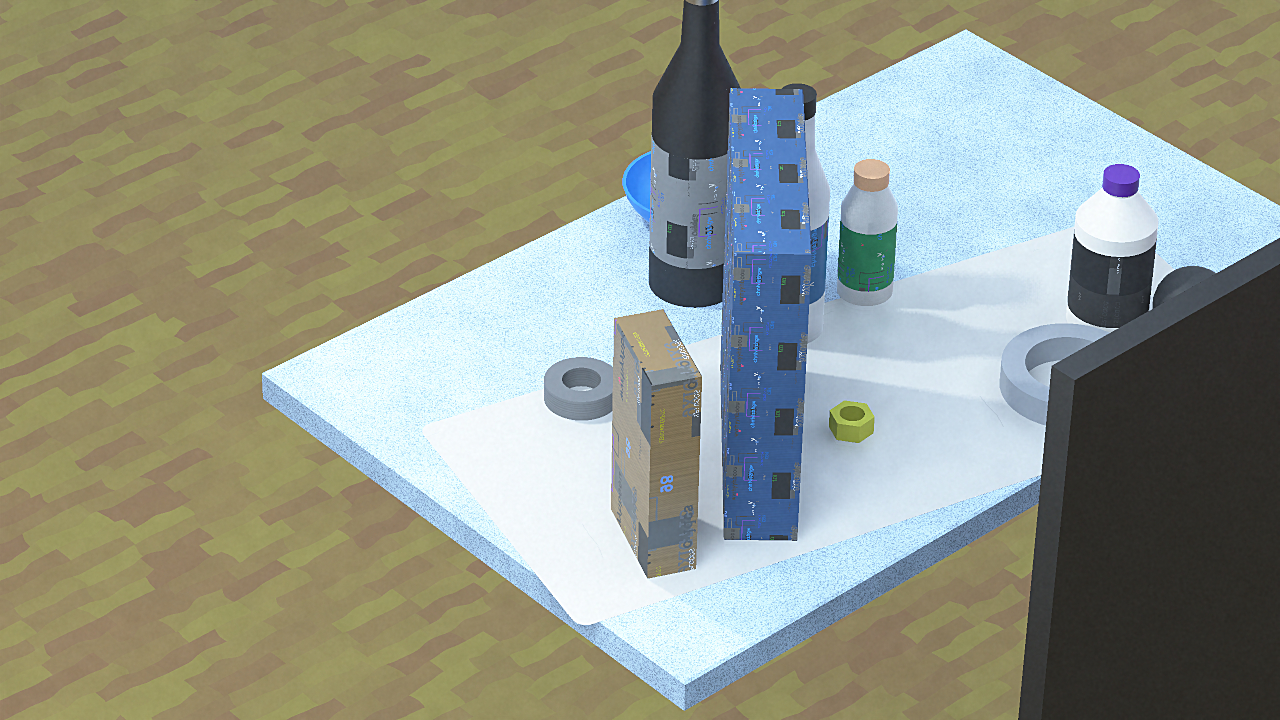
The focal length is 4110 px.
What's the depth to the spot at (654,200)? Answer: Roughly 3.43 metres from the viewpoint.
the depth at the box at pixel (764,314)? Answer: Maybe 3.09 metres.
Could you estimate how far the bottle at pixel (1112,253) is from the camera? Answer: I'd say 3.39 metres.
